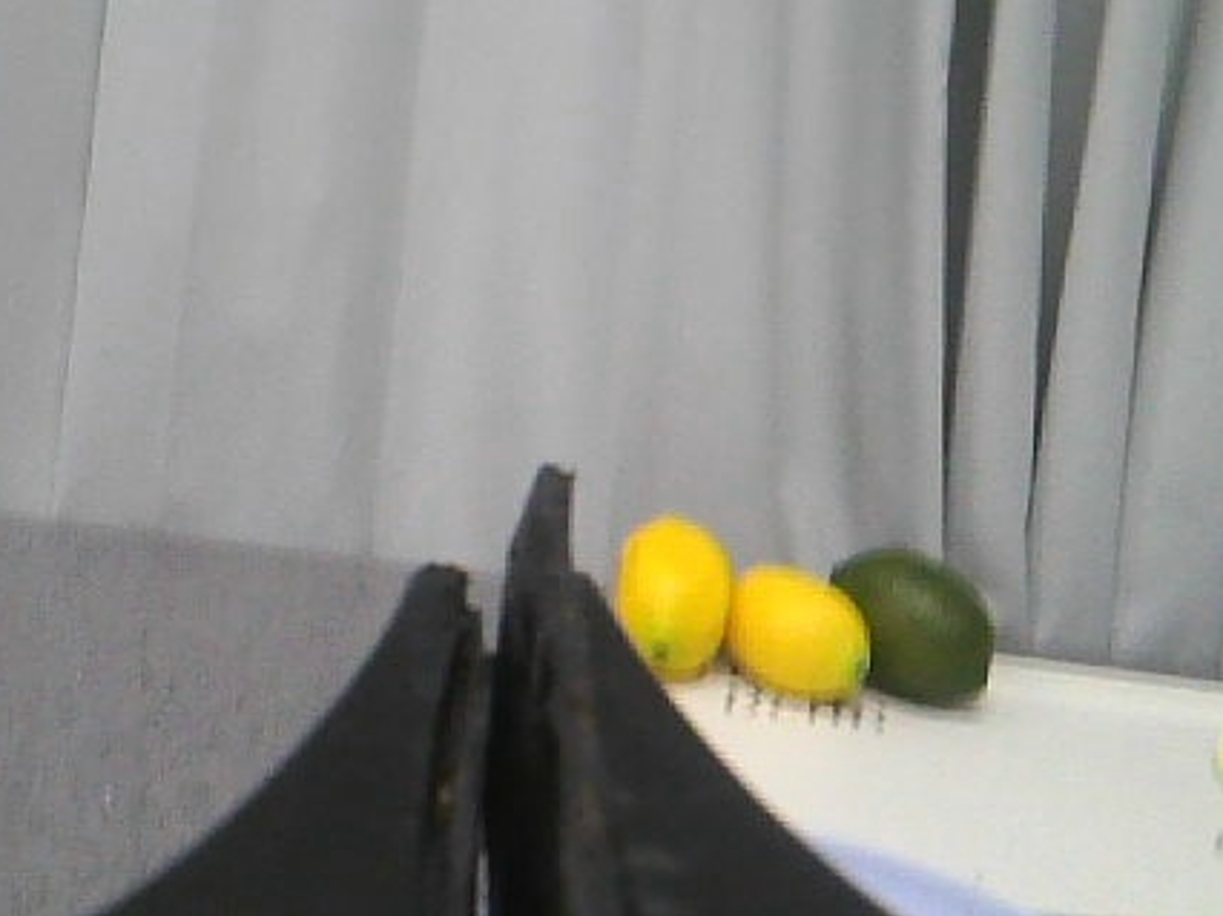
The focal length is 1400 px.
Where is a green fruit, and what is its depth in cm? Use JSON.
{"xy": [925, 613], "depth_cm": 68.7}
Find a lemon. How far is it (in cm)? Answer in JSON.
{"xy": [796, 636], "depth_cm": 67.3}
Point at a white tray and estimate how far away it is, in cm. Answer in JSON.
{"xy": [1066, 793], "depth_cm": 61.7}
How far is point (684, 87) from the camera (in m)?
0.79
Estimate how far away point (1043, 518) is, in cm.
84.0
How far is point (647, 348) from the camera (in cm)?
81.3
